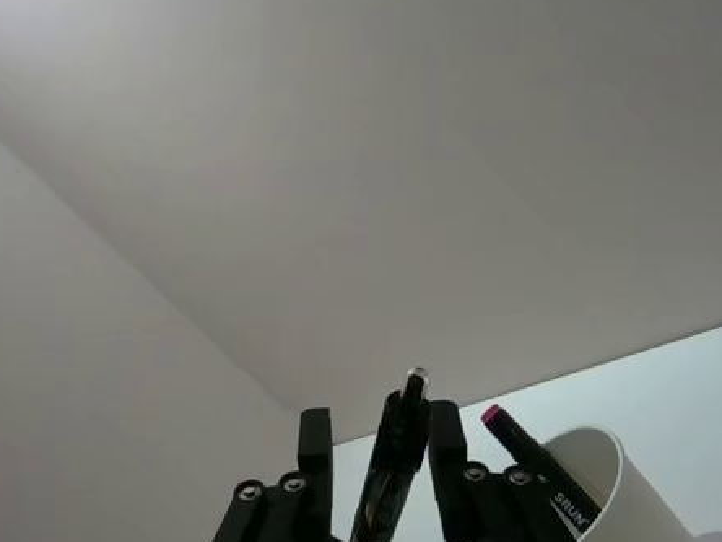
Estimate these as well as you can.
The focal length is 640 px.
**How far away from the viewer does the spot at <288, 20> sit, in centimetres? Leave out the unit.**
53.8

**how far away is the spot at <129, 336> from the camera in this shot
Measure in centimetres. Leave out the unit.**
91.4

**How far is the spot at <441, 430> away from the spot at <43, 65>, in centimetres? Leave out the unit.**
78.6

**In terms of depth, which comes first from the camera: the spot at <441, 430> or the spot at <43, 65>?**
spot at <441, 430>

**the depth at the spot at <633, 118>, in centimetres? Leave out the unit.**
44.1

